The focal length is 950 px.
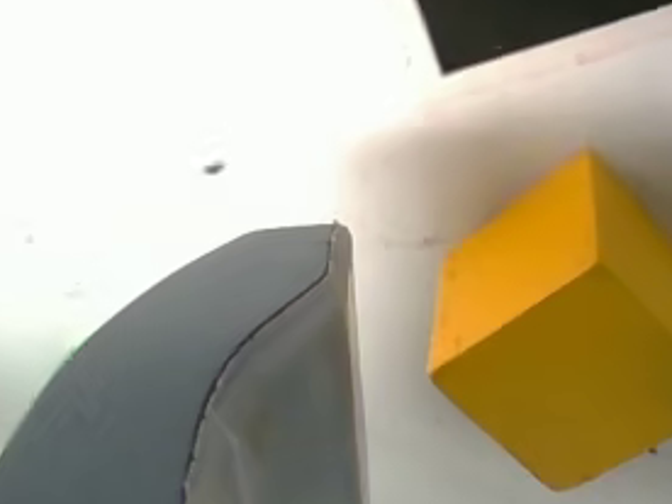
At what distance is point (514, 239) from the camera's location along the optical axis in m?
0.185

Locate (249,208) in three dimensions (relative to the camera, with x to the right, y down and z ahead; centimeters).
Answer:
(-1.9, -0.9, 20.9)

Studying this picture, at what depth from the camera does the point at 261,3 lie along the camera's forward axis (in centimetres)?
18.3

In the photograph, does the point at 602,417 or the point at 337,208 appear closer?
the point at 602,417

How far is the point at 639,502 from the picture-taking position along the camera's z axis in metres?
0.238

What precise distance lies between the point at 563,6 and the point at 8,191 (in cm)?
12.6

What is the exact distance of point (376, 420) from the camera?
0.779 ft

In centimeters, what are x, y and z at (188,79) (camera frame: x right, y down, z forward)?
(-3.0, -3.4, 19.4)

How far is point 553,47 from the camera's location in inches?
7.03

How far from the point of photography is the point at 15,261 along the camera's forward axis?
22.8cm

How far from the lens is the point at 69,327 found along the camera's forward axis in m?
0.236

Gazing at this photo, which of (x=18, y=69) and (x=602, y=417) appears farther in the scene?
(x=18, y=69)

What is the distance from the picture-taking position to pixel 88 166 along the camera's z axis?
209mm

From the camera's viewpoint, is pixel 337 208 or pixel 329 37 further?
pixel 337 208

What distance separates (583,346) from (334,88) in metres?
0.070

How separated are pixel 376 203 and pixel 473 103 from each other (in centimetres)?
3.0

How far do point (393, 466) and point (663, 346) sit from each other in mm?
101

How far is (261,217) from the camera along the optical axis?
0.210 metres

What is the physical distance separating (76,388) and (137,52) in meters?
0.115

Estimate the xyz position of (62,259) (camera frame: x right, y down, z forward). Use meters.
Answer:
(-0.065, 0.002, 0.225)

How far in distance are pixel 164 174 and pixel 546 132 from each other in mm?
81
